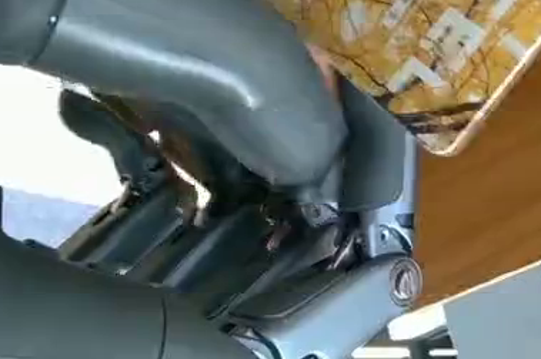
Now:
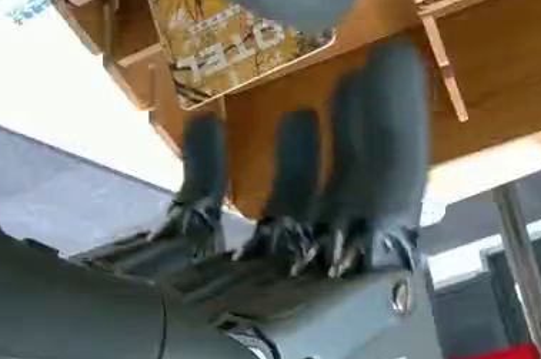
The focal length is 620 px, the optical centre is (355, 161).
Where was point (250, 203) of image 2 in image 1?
hidden
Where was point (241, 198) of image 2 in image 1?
hidden
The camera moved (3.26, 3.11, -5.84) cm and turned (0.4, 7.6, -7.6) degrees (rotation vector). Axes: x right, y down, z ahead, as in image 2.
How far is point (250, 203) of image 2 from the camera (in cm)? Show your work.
Same point in image 1: hidden, so can't triangulate
Estimated depth ≈ 25.5 cm
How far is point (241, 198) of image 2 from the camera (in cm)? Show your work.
Same point in image 1: hidden, so can't triangulate
Estimated depth ≈ 25.7 cm
